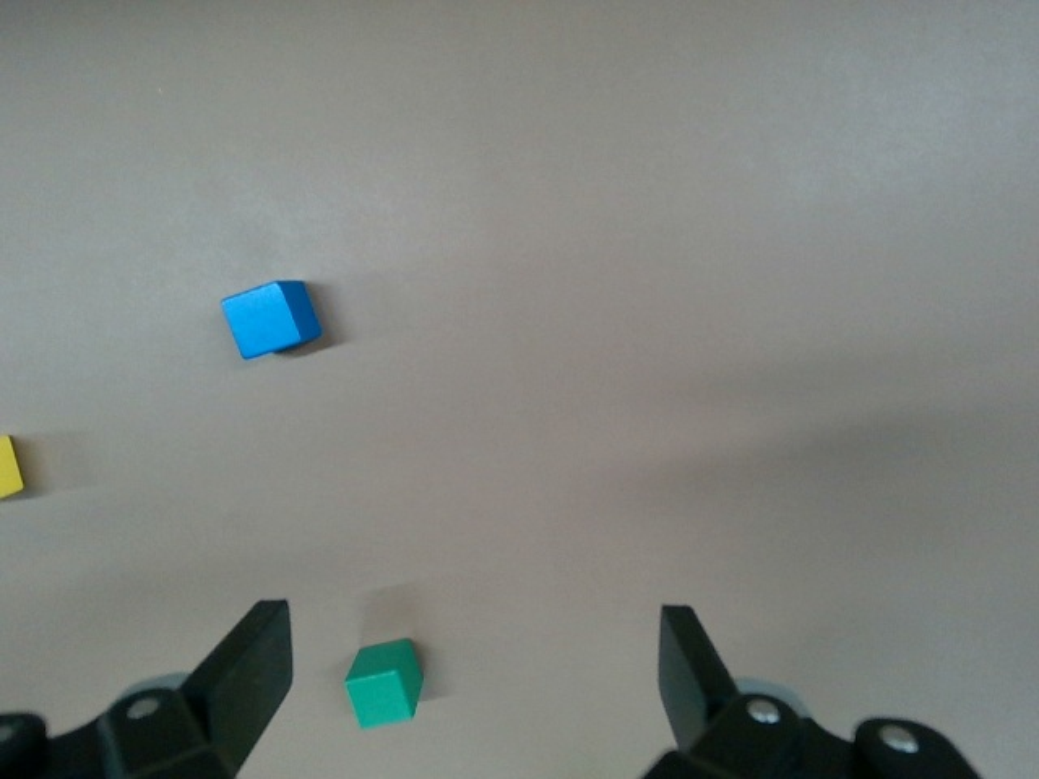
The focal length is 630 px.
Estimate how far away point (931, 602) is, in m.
0.558
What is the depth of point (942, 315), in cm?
51.1
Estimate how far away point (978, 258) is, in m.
0.502
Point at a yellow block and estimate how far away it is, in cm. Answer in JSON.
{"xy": [12, 482], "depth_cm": 54.2}
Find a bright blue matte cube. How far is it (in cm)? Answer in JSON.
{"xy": [271, 317], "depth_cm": 47.3}
